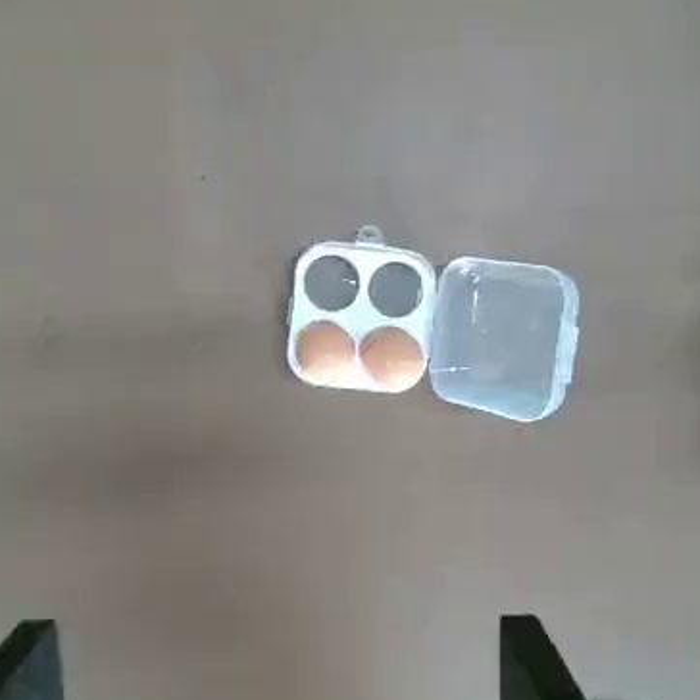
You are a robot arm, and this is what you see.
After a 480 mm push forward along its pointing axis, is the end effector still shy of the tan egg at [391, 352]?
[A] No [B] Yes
A
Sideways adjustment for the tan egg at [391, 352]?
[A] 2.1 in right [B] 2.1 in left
A
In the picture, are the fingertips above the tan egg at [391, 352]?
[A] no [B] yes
A
